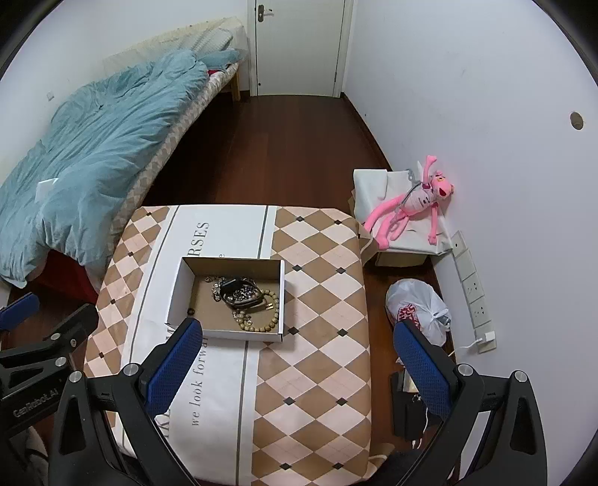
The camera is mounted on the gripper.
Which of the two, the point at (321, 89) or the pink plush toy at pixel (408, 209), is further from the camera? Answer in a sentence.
From the camera's viewpoint, the farther of the point at (321, 89) and the pink plush toy at pixel (408, 209) is the point at (321, 89).

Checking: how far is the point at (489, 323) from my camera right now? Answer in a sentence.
The point at (489, 323) is at a depth of 20 inches.

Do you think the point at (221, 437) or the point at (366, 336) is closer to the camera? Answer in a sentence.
Of the two, the point at (221, 437) and the point at (366, 336), the one nearest the camera is the point at (221, 437).

